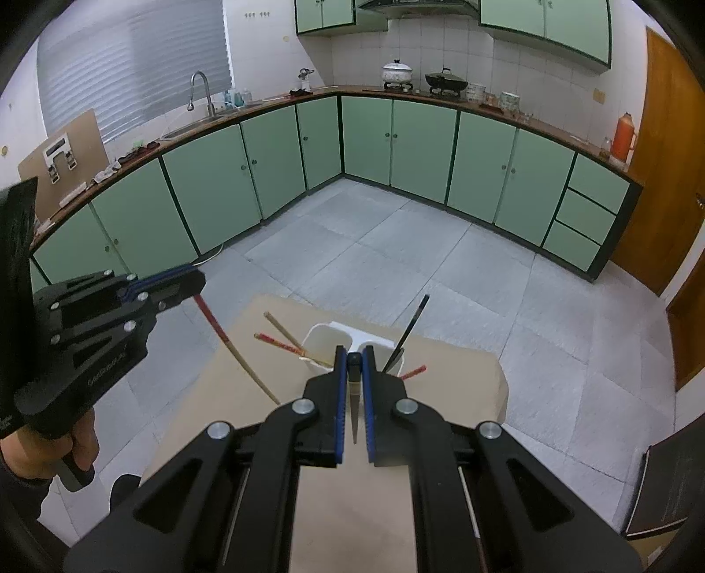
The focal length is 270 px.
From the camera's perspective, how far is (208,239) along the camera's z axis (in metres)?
1.465

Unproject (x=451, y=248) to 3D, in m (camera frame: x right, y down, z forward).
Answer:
(0.583, -0.240, 1.527)

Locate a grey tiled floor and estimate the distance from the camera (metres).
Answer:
(396, 246), 1.553 metres

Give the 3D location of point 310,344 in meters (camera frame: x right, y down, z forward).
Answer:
(-0.068, 0.087, 0.417)

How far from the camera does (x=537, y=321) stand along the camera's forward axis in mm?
1140

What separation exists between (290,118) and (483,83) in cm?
141.2

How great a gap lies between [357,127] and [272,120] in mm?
689

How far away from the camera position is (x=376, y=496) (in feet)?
1.114

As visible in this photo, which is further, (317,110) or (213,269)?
(317,110)

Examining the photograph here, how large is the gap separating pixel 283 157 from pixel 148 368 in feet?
4.925

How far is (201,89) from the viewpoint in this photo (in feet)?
4.152

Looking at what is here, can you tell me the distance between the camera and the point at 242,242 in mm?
1636

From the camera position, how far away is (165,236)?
1.218 m

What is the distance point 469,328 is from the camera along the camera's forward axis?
3.775ft

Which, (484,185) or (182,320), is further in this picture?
(484,185)

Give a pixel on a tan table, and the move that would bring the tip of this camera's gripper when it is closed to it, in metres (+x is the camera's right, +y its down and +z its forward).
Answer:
[463,378], offset (0.212, 0.139, 0.347)

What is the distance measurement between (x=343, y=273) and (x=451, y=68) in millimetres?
1763

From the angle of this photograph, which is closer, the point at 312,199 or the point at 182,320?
the point at 182,320

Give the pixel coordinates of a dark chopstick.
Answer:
(354, 396)

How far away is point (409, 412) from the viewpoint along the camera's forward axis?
0.249 feet

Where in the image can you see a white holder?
[335,340]
